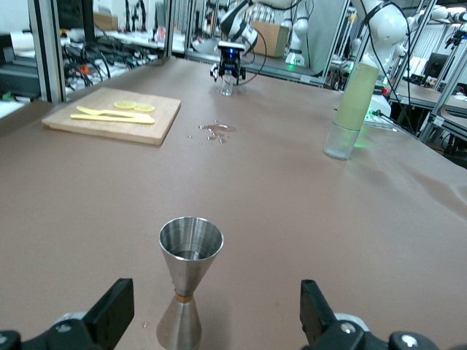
1. In a straight line, how far is the jigger at column 185, row 281 from the fingertips?
5.0 cm
